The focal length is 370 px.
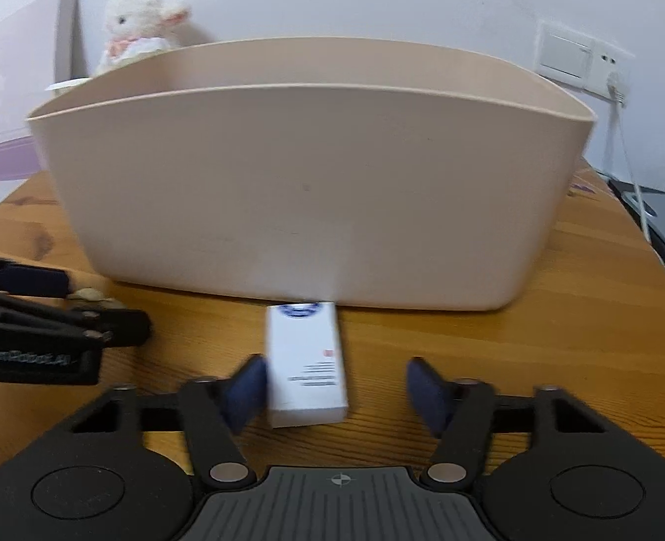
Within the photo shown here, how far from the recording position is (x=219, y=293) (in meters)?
0.194

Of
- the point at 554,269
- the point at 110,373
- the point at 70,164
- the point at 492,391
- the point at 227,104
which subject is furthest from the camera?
the point at 554,269

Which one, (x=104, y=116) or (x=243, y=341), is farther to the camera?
(x=243, y=341)

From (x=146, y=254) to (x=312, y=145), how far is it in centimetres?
11.2

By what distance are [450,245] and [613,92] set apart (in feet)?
1.713

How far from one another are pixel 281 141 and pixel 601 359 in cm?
20.3

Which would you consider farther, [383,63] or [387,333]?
[383,63]

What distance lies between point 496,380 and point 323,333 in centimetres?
8.8

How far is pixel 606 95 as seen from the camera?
40.8 cm

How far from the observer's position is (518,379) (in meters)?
0.163

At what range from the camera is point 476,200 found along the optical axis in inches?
5.32

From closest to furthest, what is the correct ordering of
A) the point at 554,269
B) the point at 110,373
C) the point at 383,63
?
1. the point at 110,373
2. the point at 554,269
3. the point at 383,63

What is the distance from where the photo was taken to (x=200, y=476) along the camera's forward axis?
0.181ft

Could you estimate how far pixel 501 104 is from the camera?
0.106 metres

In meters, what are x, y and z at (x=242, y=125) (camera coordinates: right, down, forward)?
(-0.032, -0.051, 0.120)

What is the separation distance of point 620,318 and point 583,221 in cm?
12.4

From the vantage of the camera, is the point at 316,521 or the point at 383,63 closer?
the point at 316,521

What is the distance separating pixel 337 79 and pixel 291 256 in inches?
7.84

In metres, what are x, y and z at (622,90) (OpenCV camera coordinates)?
(0.448, -0.286, 0.390)

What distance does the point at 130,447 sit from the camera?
58 millimetres

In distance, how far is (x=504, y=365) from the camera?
0.170 m

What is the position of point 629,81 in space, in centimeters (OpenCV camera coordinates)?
(46.1, -30.2, 37.9)

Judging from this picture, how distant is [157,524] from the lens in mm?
40
